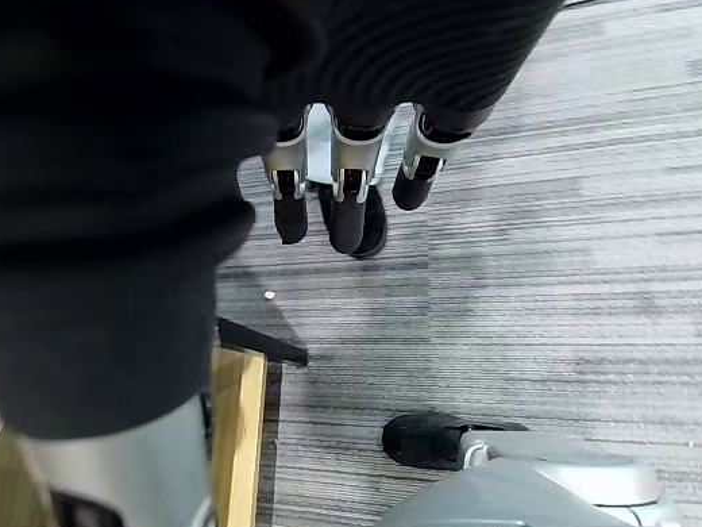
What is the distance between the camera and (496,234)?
55.9cm

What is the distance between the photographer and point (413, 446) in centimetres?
49.7

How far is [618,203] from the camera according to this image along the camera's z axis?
0.535 m

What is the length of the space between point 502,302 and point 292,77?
521 mm

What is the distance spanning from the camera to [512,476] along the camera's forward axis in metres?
0.198

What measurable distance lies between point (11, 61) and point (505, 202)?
0.589 metres

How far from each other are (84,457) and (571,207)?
59.9 centimetres

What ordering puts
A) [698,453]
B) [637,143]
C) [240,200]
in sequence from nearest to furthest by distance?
[240,200], [698,453], [637,143]

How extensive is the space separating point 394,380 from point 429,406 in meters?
0.053

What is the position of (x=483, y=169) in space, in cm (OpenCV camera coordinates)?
(18.6, -13.3, 58.8)

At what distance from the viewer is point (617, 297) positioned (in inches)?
20.00

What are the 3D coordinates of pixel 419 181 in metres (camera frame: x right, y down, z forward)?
(0.027, -0.033, 0.165)

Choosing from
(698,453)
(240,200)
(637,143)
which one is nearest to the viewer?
(240,200)

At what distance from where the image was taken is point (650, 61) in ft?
1.881

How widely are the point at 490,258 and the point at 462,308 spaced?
77 millimetres

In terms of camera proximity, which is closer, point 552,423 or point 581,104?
point 552,423

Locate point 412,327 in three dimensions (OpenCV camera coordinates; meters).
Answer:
(0.081, 0.086, 0.552)

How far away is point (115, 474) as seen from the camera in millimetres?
50

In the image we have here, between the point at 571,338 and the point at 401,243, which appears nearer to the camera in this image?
the point at 571,338

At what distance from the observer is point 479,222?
56.9 centimetres

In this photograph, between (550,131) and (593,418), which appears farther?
(550,131)

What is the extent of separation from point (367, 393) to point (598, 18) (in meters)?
0.631

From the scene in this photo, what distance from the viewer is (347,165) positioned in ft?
0.477
